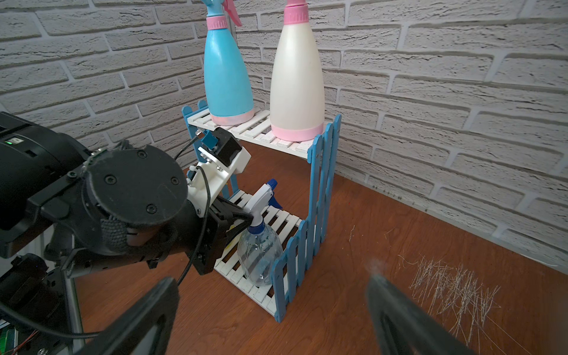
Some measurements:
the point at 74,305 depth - 40.9 cm
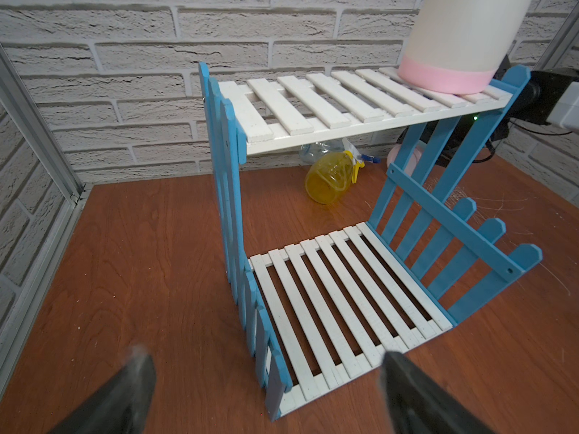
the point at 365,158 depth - 65.3 cm
